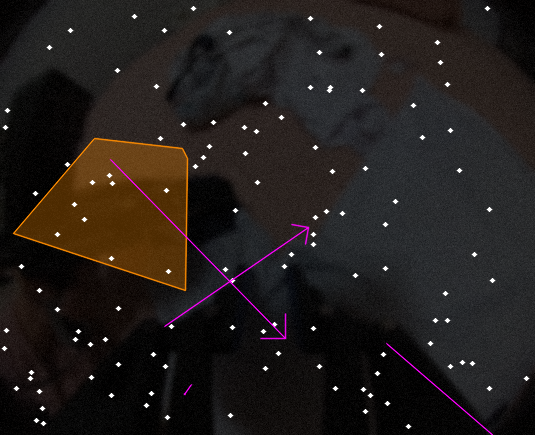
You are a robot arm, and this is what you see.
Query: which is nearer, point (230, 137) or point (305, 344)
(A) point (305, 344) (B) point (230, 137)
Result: A
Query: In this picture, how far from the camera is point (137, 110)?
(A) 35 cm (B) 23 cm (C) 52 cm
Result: B
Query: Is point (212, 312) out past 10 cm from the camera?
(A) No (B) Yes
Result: A
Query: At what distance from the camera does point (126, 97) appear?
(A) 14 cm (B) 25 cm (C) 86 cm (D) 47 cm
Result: B
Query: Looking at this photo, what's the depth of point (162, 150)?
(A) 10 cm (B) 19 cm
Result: B
